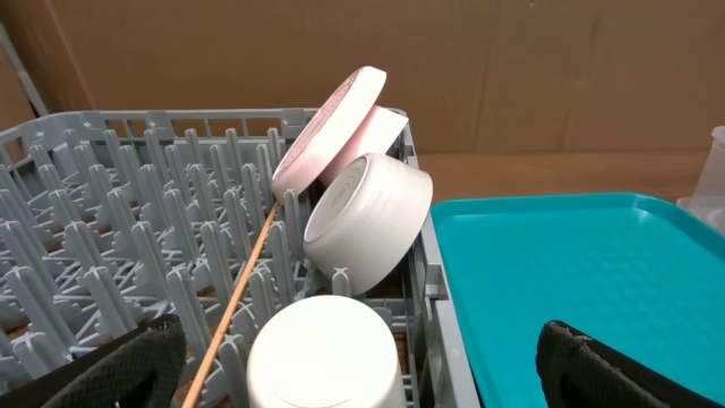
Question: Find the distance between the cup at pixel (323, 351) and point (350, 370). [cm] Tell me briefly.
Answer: Point (350, 370) lies at a distance from the cup at pixel (323, 351) of about 1.2 centimeters.

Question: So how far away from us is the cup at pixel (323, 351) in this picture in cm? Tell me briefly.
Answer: The cup at pixel (323, 351) appears at a camera distance of 13.9 centimeters.

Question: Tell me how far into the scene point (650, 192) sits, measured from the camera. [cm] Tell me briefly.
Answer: In camera coordinates, point (650, 192) has a depth of 49.2 centimeters.

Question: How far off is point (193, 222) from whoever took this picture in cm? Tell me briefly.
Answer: The depth of point (193, 222) is 40.9 centimeters.

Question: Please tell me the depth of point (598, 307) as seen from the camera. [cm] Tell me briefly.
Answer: Along the camera's viewing axis, point (598, 307) is 31.1 centimeters out.

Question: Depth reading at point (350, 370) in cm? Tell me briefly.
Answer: Relative to the camera, point (350, 370) sits at a depth of 13.4 centimeters.

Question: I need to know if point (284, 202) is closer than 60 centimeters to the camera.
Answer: Yes.

